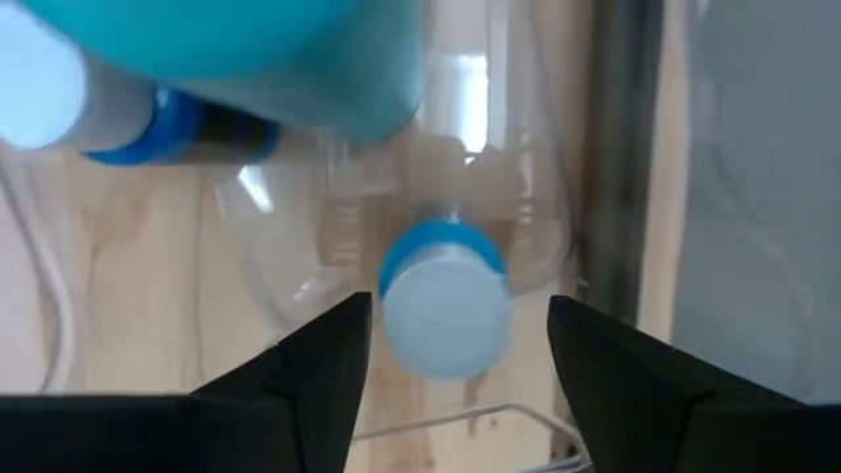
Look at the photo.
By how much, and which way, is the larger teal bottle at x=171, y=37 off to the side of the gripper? 0.037 metres to the left
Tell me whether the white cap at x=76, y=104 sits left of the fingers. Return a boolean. true
